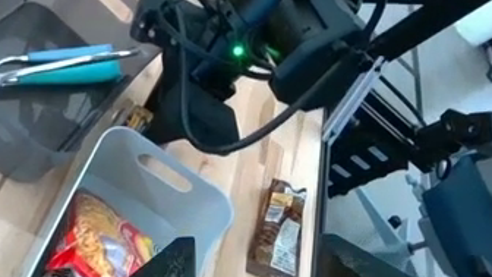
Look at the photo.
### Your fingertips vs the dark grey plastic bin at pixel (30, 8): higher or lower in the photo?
Lower

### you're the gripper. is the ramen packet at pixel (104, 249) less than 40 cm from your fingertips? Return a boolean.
True

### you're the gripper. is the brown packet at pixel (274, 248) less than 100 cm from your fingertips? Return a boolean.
True

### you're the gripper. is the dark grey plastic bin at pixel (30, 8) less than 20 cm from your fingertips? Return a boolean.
False

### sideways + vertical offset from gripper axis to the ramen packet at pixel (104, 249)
Left: 8.5 cm and down: 10.2 cm

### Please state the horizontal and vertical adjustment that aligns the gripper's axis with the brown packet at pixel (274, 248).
Right: 5.7 cm and down: 21.4 cm

